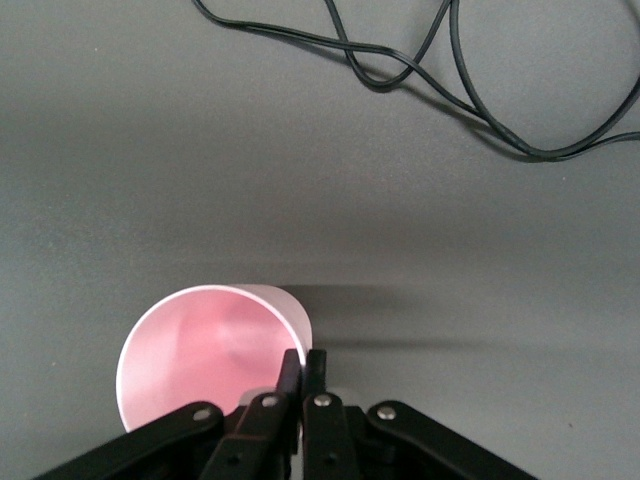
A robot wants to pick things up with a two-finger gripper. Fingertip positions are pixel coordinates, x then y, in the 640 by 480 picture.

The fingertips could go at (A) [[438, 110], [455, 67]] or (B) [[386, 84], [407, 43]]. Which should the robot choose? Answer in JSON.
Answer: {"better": "B", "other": "slips"}

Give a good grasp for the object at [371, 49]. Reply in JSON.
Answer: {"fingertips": [[390, 95], [407, 34]]}

